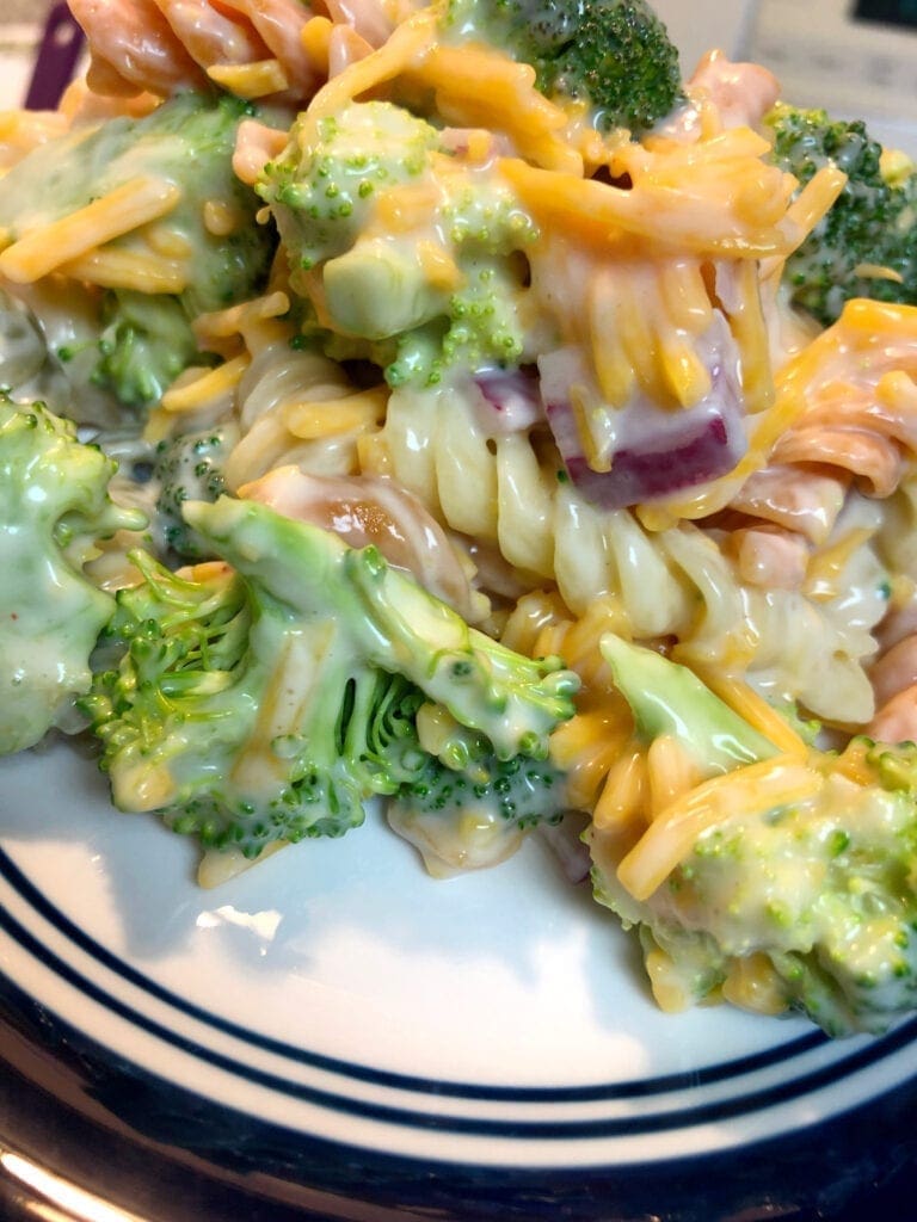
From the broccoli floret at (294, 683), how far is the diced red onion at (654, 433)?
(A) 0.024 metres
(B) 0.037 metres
(B)
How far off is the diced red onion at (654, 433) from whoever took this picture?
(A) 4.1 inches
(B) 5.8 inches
(B)
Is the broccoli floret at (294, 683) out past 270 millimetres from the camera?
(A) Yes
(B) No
(B)
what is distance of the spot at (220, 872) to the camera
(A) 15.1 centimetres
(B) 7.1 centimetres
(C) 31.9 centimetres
(A)
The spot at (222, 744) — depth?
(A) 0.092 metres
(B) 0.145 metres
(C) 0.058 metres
(B)
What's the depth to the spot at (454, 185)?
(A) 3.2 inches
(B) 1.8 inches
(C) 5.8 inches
(C)
